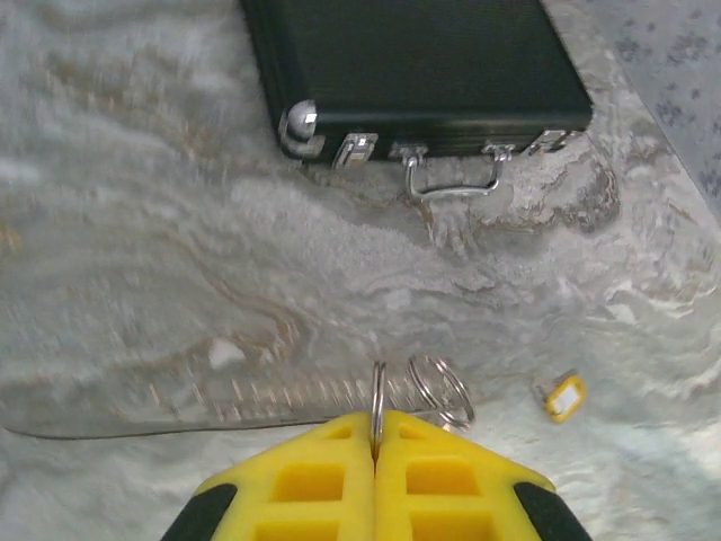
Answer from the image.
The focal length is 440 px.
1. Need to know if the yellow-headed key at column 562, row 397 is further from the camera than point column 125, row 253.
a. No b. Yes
b
